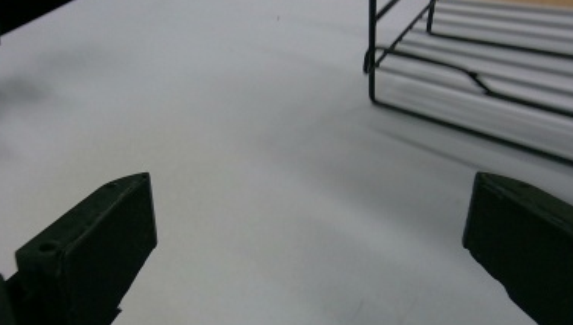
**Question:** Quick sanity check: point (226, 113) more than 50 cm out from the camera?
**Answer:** No

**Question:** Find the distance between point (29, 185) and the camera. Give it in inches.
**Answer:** About 10.1 in

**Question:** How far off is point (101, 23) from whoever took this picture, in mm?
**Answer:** About 450 mm

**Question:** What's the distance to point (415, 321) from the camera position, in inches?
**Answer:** About 6.0 in

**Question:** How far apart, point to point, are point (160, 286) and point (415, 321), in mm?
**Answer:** About 134 mm

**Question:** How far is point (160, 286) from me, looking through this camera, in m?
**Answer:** About 0.184 m

